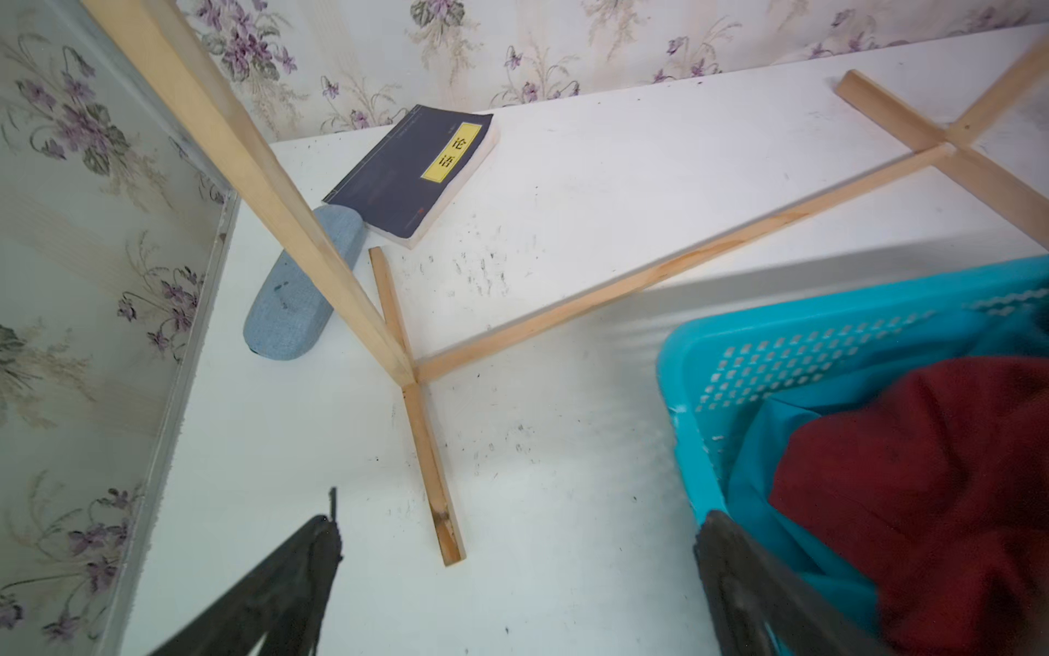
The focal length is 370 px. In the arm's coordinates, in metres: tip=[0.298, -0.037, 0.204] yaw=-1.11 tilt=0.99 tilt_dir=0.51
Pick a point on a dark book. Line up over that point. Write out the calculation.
Dark book: pixel (414, 170)
Where the gripper would land: (540, 542)
Gap right in the image ≈ -0.133 m
Gap up in the image ≈ 0.354 m
Image right, in the arm's axes = (cos(yaw), sin(yaw)) = (cos(-1.11), sin(-1.11)) = (0.445, -0.896)
Image up, in the arm's axes = (-sin(yaw), cos(yaw)) = (0.896, 0.445)
Move = gap right × image right + gap up × image up = -0.133 × (0.445, -0.896) + 0.354 × (0.896, 0.445) = (0.258, 0.277) m
Target = tip + move = (0.298, -0.037) + (0.258, 0.277) = (0.556, 0.240) m
Distance to move = √(0.258² + 0.277²) = 0.379 m
Lined up to begin with (within 0.02 m)? 0.379 ≥ 0.02, so no
